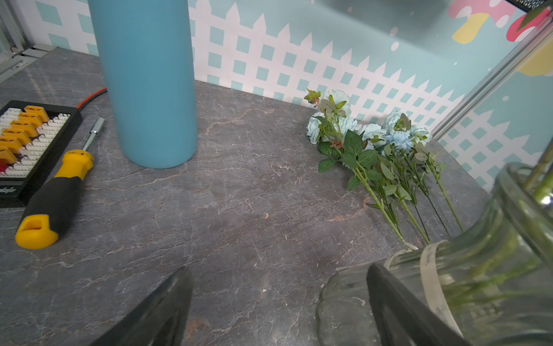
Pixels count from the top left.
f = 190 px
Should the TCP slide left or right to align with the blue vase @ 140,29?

Left

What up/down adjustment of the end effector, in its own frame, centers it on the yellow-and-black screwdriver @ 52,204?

0.9 in down

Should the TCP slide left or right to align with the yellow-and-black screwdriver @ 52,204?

Left

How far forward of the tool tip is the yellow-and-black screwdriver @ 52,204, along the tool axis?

3.4 in

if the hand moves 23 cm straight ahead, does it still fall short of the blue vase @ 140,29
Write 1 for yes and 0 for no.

0

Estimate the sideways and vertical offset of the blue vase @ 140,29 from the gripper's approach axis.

4.6 in left / 4.4 in up

